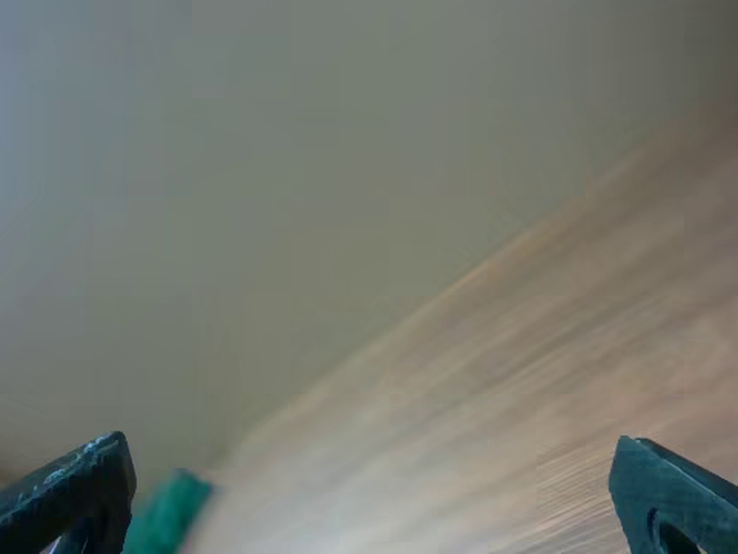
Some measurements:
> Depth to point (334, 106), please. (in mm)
547
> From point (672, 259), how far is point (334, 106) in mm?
365
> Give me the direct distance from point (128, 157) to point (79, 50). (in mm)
120
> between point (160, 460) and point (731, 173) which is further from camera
point (160, 460)
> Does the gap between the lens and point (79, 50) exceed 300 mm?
yes
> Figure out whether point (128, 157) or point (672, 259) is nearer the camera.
point (672, 259)
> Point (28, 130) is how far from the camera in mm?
592
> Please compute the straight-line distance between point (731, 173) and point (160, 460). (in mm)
891
